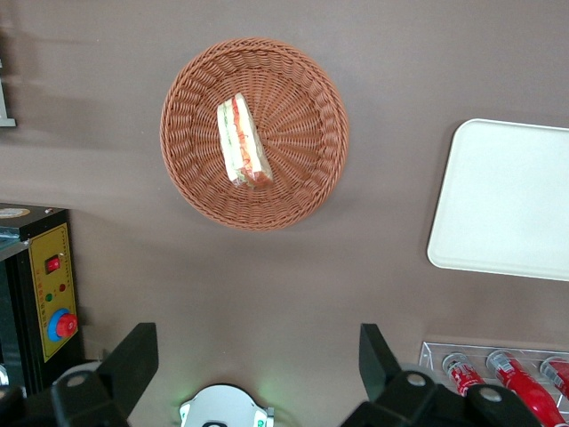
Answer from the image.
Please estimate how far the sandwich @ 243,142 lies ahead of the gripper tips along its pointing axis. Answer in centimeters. 35.5 cm along the approach axis.
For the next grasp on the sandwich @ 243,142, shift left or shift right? I'd say left.
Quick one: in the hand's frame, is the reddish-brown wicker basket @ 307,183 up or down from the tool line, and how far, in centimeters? Move 3.9 cm up.
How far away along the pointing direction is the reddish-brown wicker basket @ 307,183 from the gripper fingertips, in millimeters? 440 mm from the fingertips.
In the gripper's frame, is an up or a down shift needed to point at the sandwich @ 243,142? You'd move up.
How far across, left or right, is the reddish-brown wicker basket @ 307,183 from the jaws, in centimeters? Estimate: 4.9 cm to the right.
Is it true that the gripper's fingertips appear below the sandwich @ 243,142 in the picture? Yes.
